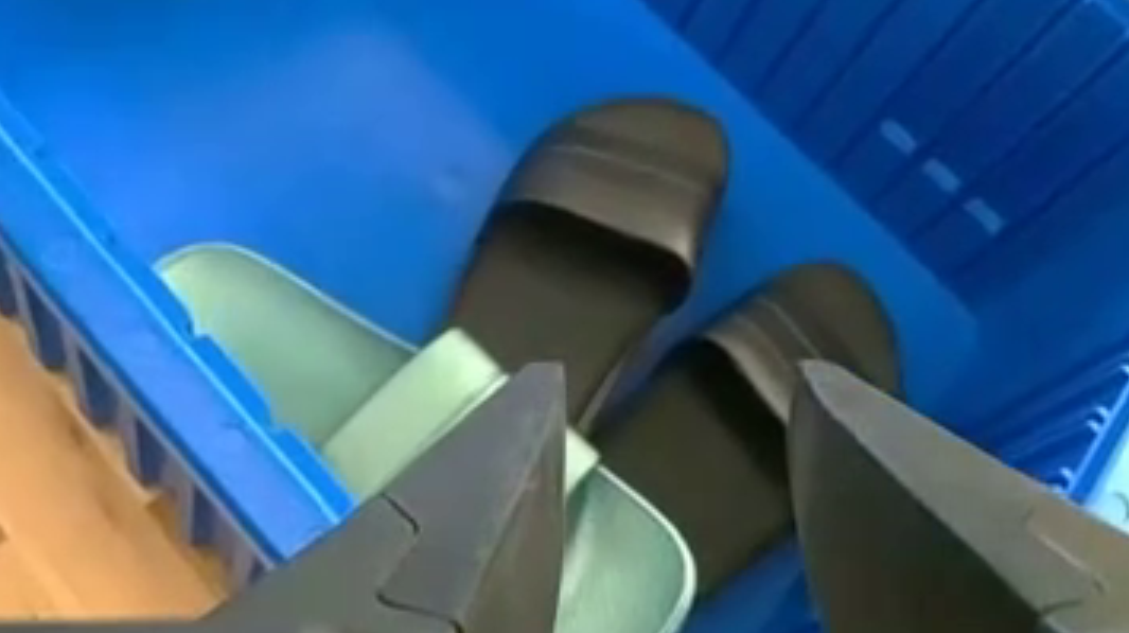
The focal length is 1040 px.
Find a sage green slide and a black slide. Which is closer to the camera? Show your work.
Sage green slide: at (418, 386), depth ≈ 37.8 cm
Black slide: at (586, 256), depth ≈ 50.0 cm
Depths: 37.8 < 50.0
Closer: sage green slide
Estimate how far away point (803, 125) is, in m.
0.624
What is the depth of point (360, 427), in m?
0.383
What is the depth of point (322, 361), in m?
0.429
